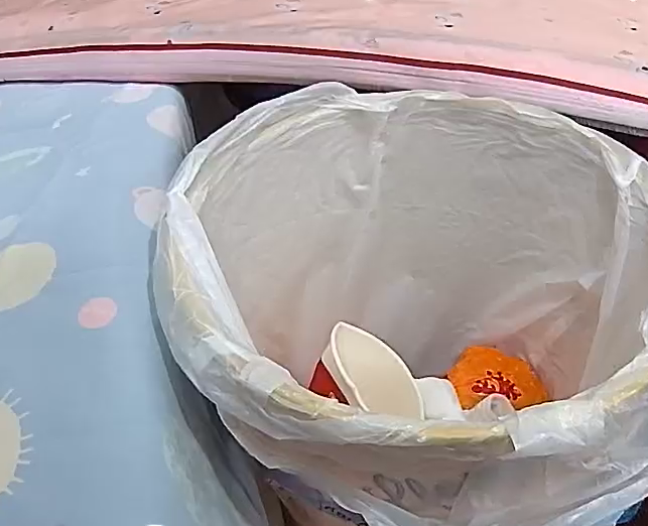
Query: From where this photo was taken, how far away is the white paper cup, in inches? Roughly is fine. Return JSON.
Result: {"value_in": 14}
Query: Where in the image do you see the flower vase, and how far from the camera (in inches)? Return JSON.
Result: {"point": null, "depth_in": null}
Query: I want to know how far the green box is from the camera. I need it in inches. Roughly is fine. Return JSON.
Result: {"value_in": null}
